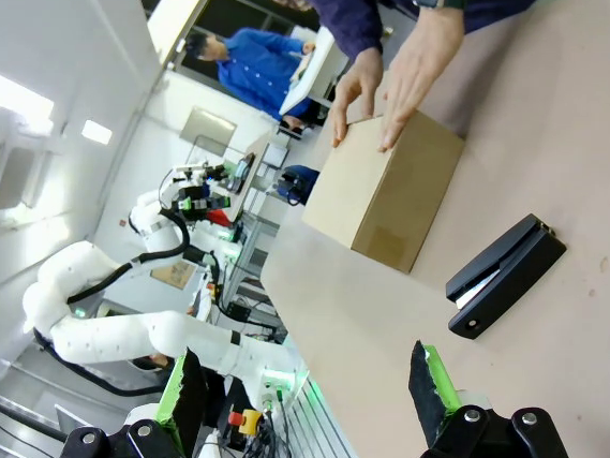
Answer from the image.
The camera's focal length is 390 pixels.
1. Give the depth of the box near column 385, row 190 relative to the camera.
1.5 feet
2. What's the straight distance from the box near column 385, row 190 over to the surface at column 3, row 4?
7.7 feet
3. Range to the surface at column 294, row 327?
2.4 feet
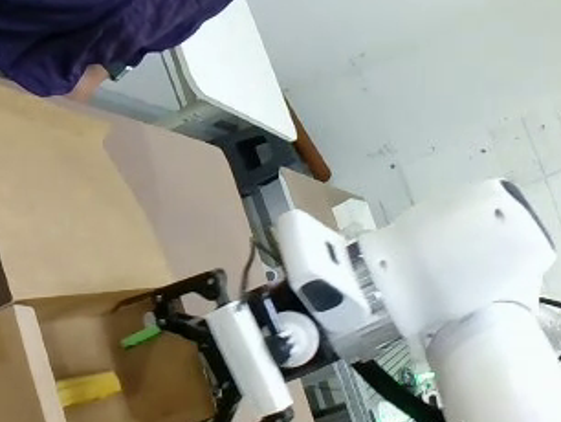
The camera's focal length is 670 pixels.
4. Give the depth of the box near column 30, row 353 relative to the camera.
1.4 feet
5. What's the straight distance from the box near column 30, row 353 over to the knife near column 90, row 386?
0.6 feet
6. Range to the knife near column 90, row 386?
1.9 feet
